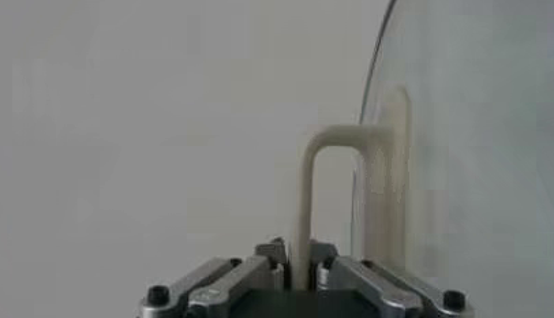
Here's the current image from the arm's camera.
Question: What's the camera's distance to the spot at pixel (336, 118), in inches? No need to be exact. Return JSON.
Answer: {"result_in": 22}

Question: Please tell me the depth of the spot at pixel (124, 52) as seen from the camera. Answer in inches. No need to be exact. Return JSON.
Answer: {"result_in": 22}

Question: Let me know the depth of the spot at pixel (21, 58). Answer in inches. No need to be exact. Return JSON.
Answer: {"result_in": 22}

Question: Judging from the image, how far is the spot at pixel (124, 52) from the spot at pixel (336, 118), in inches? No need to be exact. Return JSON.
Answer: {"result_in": 11}

